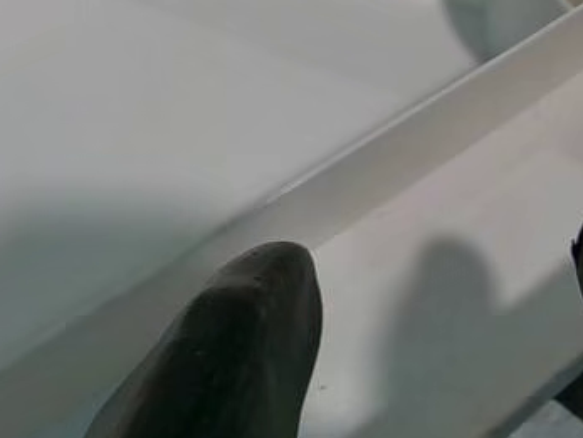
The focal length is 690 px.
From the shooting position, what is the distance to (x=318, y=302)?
105 mm

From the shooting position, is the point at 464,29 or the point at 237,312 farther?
the point at 464,29

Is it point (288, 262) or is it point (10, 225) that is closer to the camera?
point (288, 262)

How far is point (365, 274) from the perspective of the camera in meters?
0.142

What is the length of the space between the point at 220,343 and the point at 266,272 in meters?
0.016

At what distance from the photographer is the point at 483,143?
160 mm

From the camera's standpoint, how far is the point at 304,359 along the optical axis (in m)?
0.091

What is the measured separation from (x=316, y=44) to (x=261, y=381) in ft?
0.406

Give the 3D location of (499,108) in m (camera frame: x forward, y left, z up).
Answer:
(0.156, -0.049, 0.026)

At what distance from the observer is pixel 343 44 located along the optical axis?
6.98 inches

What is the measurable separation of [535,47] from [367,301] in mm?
67

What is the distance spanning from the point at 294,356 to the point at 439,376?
5.6 centimetres

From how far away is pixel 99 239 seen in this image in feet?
0.471

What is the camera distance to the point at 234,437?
2.54 inches

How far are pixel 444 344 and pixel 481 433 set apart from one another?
0.060 feet

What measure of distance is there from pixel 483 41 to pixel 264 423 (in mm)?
138

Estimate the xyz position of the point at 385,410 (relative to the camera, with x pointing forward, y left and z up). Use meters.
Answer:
(0.128, -0.018, -0.036)

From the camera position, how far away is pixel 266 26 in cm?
18.1

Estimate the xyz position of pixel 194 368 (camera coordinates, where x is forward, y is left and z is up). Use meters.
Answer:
(0.070, 0.009, -0.015)

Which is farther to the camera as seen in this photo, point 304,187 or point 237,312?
point 304,187

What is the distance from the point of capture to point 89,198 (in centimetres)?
14.9
